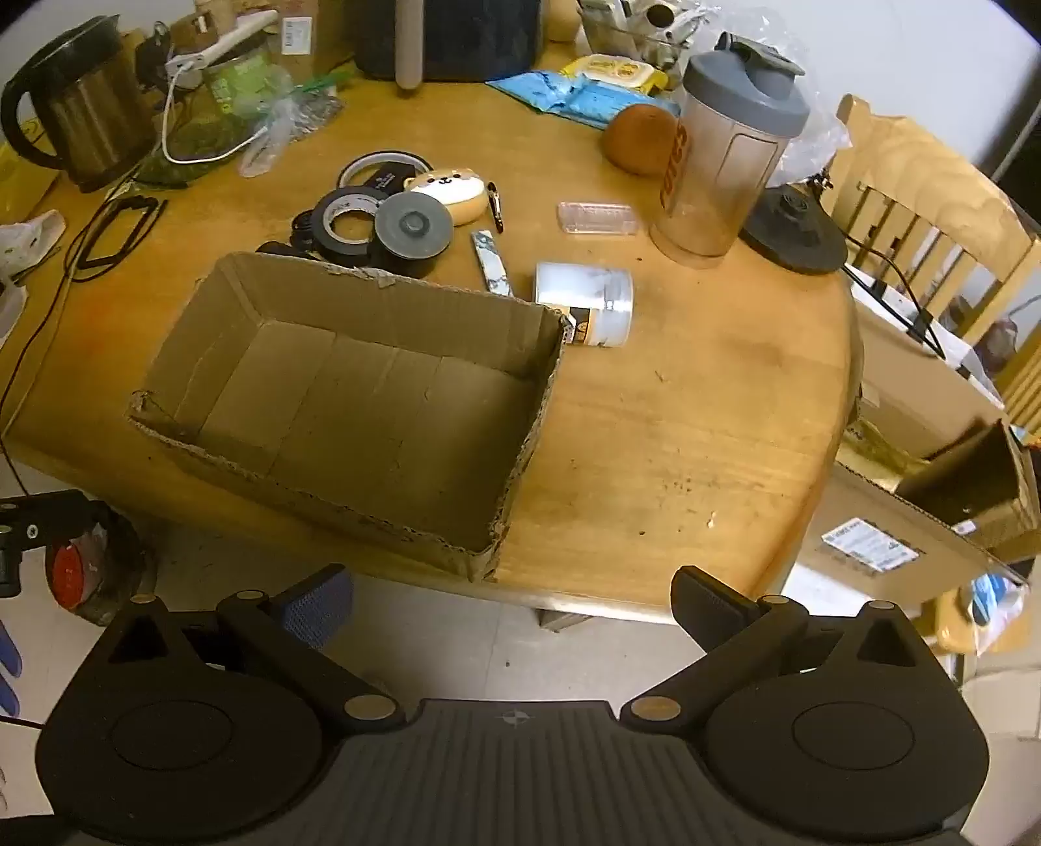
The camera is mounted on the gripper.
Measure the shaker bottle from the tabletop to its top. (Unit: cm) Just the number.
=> 19.2
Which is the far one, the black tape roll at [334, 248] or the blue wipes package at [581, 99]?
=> blue wipes package
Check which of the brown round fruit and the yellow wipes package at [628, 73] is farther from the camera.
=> yellow wipes package
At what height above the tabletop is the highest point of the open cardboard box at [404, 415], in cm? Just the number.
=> 7.0
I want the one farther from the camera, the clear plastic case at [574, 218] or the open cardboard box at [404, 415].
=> clear plastic case
